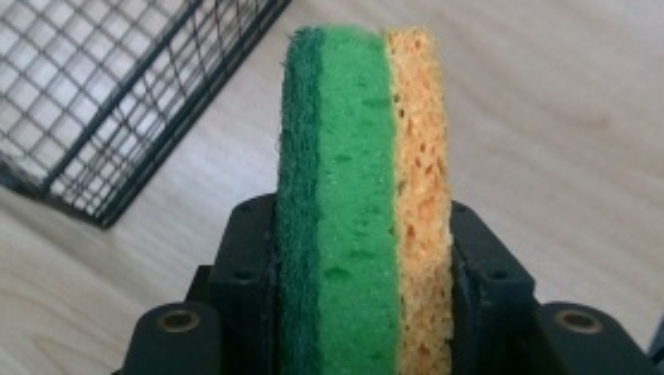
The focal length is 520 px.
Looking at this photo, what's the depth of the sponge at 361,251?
7.5 centimeters

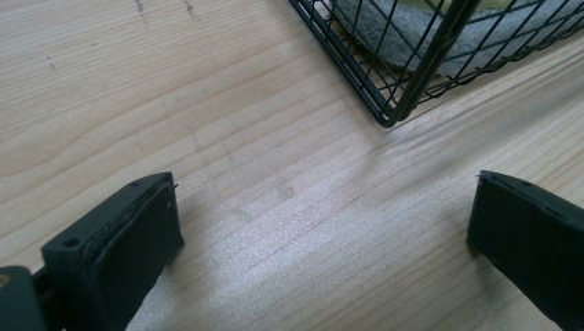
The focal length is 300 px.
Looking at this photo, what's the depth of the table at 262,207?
10.3 centimeters

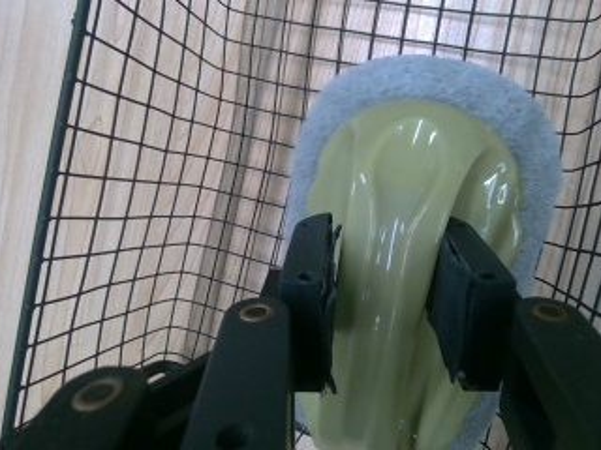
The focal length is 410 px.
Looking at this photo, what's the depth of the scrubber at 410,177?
8.9 centimeters

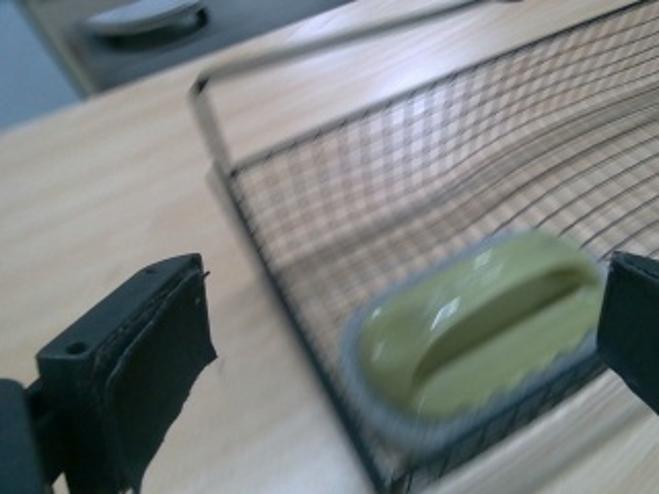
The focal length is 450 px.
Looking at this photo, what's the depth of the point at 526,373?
17.9 centimeters

